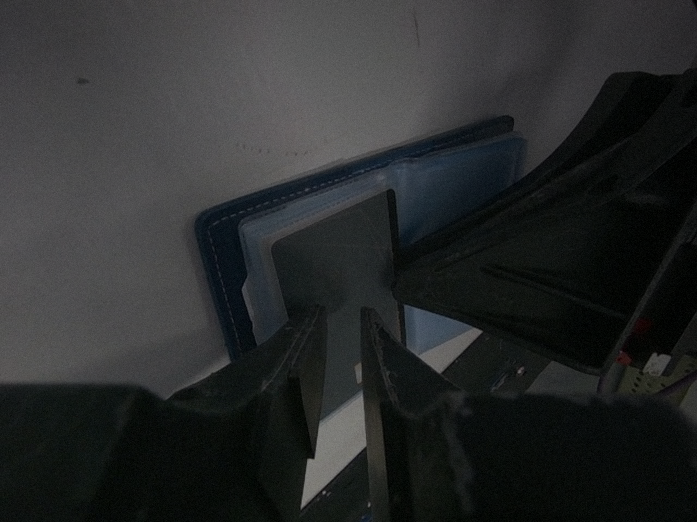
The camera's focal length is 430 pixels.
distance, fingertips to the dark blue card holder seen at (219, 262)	4.4 cm.
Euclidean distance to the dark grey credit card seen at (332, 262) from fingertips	1.8 cm.
